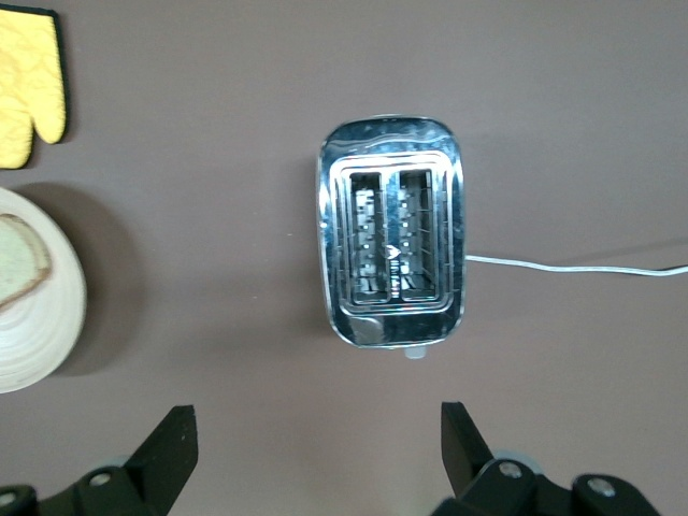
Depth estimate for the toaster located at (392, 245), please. 44.4cm
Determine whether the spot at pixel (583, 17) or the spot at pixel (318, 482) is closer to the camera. The spot at pixel (583, 17)
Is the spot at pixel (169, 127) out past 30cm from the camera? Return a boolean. True
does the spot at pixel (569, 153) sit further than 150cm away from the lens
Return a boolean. False
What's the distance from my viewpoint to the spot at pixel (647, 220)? 60.1cm
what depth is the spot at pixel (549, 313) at 62.4cm
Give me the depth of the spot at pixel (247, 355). 64.7cm
